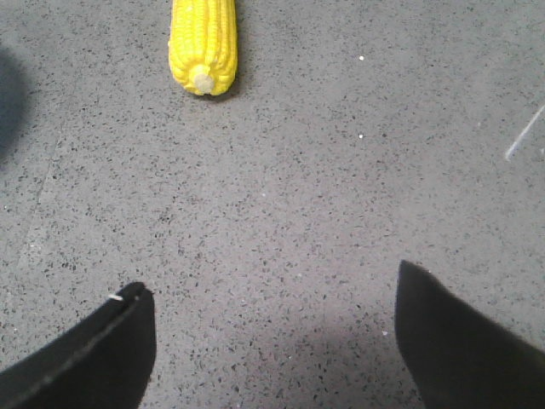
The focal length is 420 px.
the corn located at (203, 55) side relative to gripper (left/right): left
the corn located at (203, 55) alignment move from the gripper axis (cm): left 5.1 and up 5.9
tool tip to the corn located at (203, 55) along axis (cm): 20.7
